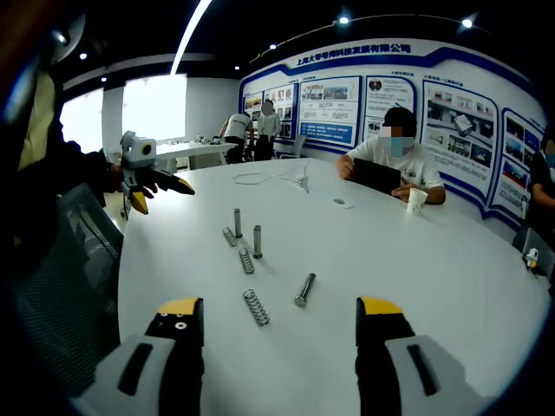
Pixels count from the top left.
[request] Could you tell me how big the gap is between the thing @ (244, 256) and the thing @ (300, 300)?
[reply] 0.080 meters.
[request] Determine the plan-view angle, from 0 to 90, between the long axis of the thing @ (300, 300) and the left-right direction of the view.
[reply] 60°.
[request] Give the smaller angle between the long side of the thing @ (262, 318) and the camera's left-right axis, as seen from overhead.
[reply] 63°.
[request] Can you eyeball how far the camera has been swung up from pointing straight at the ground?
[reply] 65°.
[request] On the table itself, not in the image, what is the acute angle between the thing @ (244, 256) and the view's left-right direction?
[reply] 69°.
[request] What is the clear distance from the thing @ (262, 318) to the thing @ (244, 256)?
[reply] 0.037 meters.
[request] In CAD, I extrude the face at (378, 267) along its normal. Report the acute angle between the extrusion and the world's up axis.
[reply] 0°.
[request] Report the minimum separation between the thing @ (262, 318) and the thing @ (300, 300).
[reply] 0.040 meters.
